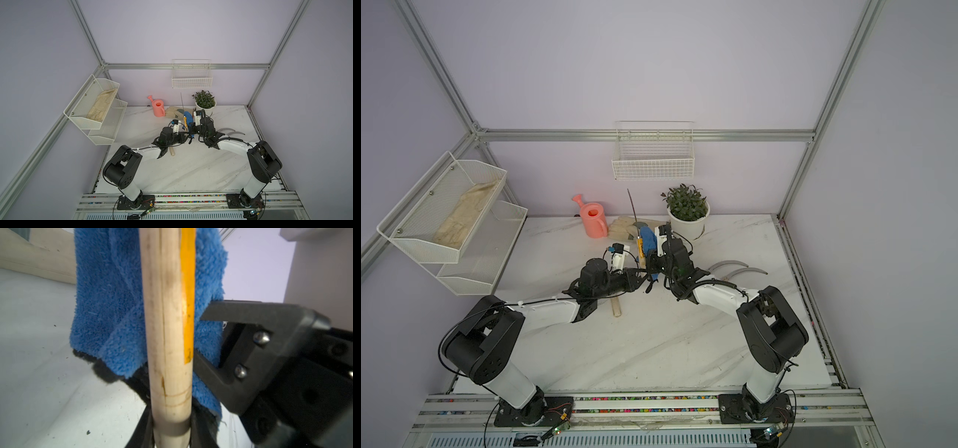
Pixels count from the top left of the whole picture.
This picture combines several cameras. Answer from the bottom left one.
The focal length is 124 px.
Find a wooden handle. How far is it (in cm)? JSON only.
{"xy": [168, 323], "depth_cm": 5.6}
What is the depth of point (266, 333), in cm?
6.4
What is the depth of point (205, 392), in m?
0.083
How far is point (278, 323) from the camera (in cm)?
6.0
